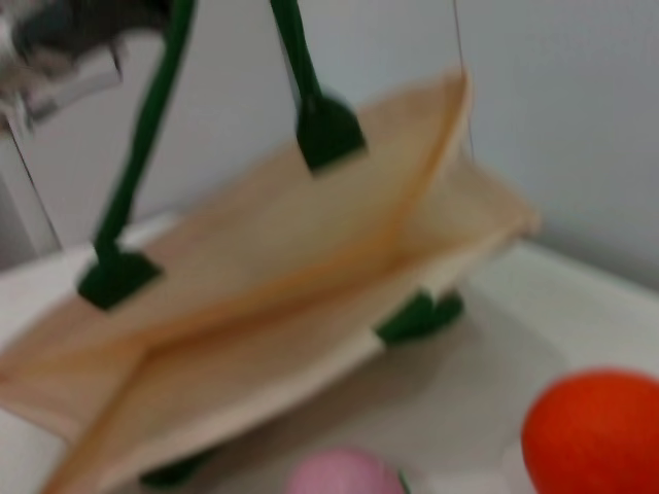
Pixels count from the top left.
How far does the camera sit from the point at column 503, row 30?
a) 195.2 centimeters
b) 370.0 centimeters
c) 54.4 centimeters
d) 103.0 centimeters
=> c)
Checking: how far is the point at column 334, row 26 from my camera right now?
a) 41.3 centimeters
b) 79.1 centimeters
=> b)
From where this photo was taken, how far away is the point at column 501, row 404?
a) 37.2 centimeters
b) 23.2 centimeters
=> a)
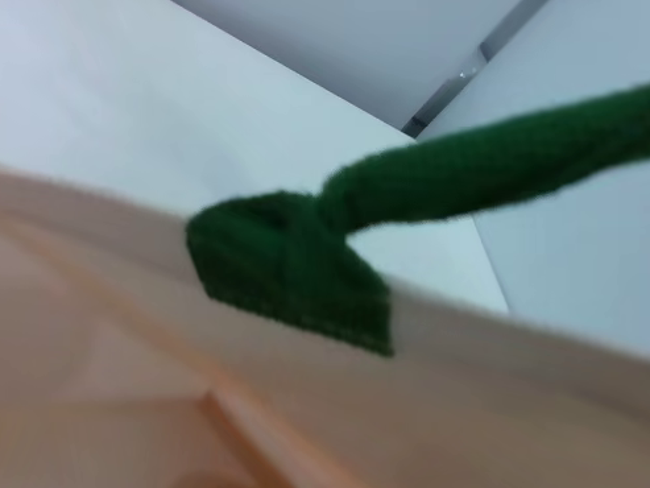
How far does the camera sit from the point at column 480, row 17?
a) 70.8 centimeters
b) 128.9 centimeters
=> a)
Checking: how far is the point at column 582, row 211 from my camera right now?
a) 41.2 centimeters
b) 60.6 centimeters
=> b)
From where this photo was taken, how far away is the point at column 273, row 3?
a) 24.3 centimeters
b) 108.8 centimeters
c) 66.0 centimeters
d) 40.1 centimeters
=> c)
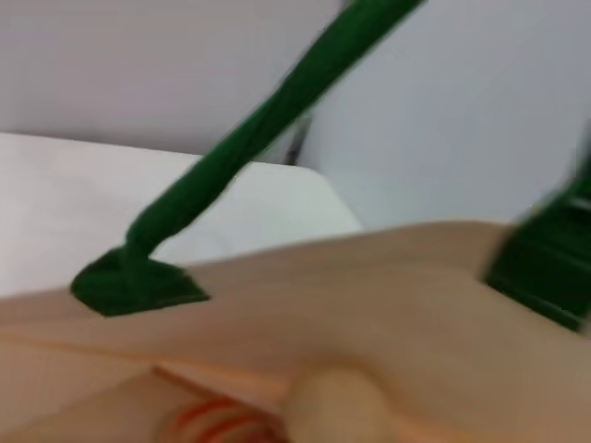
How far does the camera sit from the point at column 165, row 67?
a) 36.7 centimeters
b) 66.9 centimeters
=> b)
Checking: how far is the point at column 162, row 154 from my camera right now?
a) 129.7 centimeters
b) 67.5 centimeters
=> b)
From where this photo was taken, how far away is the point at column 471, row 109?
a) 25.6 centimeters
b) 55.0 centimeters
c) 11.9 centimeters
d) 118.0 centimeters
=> b)
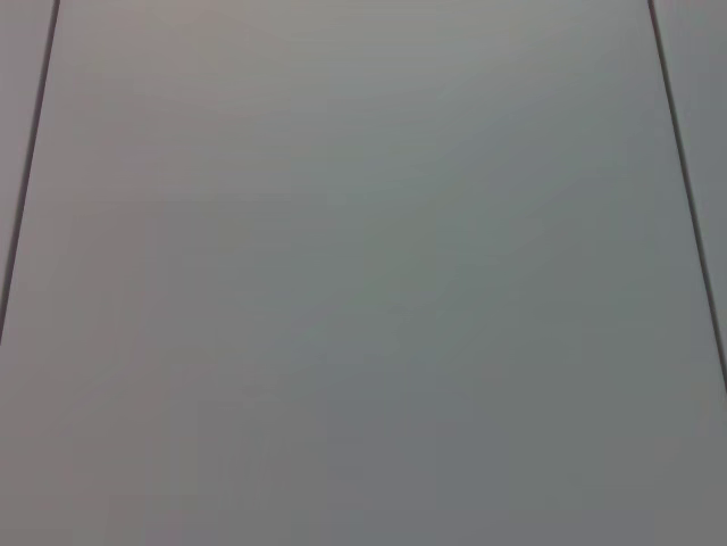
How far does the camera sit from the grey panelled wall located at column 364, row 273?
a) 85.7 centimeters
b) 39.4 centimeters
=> b)
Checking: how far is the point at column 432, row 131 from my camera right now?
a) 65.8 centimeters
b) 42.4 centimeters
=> b)
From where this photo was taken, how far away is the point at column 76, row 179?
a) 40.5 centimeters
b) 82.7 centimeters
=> a)
